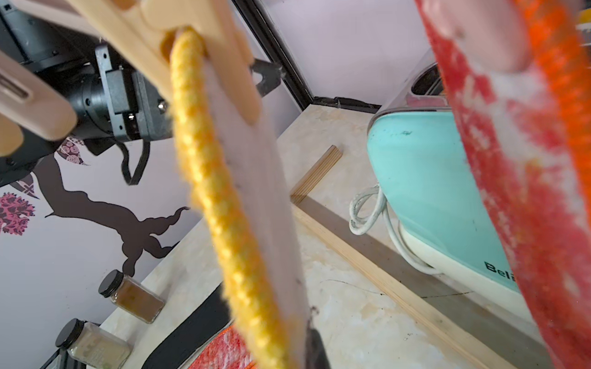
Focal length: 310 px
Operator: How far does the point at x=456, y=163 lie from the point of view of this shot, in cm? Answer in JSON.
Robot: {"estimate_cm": 19.8}
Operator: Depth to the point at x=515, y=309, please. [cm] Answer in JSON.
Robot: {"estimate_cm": 26.2}
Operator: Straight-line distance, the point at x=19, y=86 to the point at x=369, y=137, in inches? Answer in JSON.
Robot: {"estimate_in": 8.9}
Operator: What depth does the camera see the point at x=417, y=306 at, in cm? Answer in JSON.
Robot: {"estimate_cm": 29.0}
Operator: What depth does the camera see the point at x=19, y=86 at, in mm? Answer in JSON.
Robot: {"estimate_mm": 125}
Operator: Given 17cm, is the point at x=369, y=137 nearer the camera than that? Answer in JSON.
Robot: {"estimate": false}
